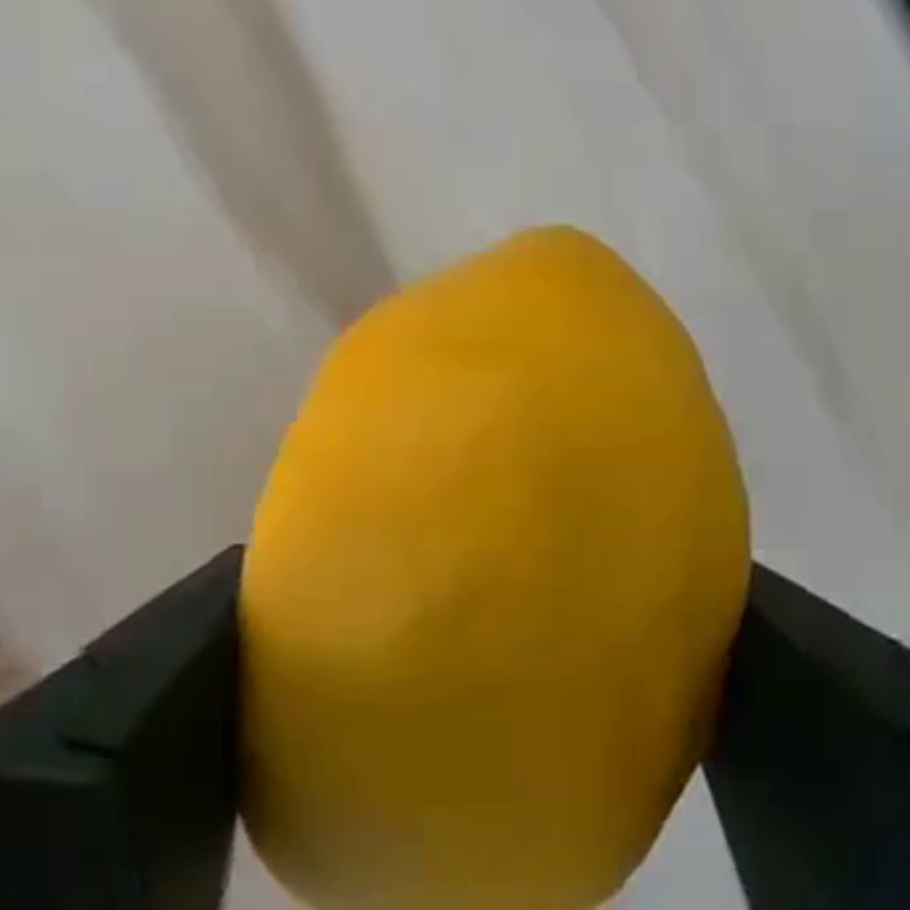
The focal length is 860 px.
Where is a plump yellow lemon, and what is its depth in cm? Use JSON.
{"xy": [497, 577], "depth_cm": 7.5}
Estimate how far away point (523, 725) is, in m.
0.076
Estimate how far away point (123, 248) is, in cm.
16.2
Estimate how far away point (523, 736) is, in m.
0.077
